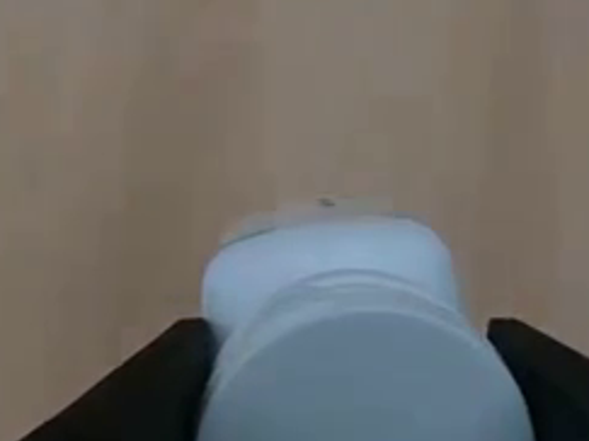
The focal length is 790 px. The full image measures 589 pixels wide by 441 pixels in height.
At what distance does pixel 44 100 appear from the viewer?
0.34 meters

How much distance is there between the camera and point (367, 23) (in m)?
0.22

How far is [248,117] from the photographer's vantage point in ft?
0.69

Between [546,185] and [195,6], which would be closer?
[195,6]

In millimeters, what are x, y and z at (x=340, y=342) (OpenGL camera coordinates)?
(5, -14, -90)

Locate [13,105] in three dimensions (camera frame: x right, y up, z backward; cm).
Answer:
(-12.1, 4.9, -33.5)

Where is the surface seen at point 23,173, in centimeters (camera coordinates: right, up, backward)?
(-11.7, 2.0, -33.6)

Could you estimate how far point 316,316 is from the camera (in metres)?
0.09

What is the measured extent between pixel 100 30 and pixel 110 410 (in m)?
0.14

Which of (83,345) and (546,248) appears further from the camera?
(83,345)

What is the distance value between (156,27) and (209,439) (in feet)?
0.46

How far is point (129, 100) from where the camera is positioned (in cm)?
20.2

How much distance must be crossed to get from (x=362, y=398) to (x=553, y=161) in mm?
160

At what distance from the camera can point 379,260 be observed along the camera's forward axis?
108mm

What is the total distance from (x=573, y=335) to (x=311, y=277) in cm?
15.2

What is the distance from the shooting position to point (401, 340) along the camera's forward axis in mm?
90

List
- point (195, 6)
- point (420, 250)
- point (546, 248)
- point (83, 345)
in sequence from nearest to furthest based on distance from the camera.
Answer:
1. point (420, 250)
2. point (195, 6)
3. point (546, 248)
4. point (83, 345)

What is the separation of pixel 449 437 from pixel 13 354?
28.3 centimetres

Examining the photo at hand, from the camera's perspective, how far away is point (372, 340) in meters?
0.09

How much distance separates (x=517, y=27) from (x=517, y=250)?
64 mm

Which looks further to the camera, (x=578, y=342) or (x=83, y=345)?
(x=83, y=345)

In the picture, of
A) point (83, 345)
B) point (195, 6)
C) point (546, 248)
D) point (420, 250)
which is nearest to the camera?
point (420, 250)

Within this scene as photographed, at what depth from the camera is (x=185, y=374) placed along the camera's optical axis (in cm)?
8.7
